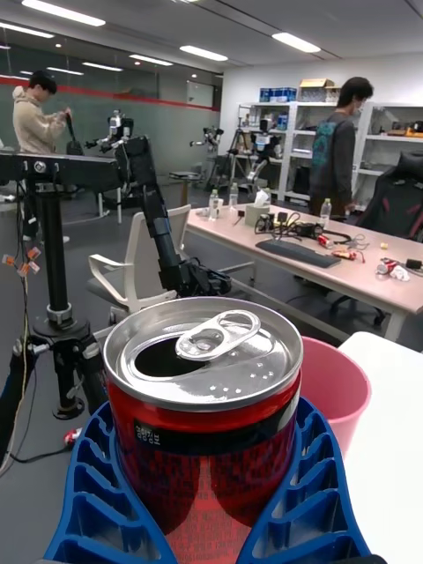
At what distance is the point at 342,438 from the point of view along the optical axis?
0.37 meters

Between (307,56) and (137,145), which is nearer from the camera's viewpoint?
(137,145)

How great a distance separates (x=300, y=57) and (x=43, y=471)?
740.6 cm

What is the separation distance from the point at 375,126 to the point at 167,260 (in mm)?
6687

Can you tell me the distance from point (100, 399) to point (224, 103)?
8.07m

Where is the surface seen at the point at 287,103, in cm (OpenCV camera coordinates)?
(152.5, -354.2, 675.4)

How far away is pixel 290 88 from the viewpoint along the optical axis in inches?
264.21

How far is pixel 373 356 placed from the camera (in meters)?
0.85

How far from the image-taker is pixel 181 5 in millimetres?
4526

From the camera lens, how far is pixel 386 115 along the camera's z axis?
19.108 feet

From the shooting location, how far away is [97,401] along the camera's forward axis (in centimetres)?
67.9

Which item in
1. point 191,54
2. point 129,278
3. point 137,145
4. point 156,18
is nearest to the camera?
point 137,145

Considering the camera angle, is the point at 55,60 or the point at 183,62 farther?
the point at 183,62

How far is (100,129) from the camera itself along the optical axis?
650.2 cm

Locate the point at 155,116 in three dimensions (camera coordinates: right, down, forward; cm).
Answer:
(-111.1, -340.1, 701.0)

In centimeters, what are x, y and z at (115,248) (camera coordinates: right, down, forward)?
(-108.8, -40.2, 399.3)

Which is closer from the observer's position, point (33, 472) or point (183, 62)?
point (33, 472)

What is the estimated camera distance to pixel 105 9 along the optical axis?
483.2 cm

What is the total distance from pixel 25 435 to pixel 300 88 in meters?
7.17

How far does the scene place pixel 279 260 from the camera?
1.78 meters

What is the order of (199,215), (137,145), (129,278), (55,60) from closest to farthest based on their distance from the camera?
1. (137,145)
2. (129,278)
3. (199,215)
4. (55,60)

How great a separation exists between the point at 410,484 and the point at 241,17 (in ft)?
19.12

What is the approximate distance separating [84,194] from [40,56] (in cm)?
229.8
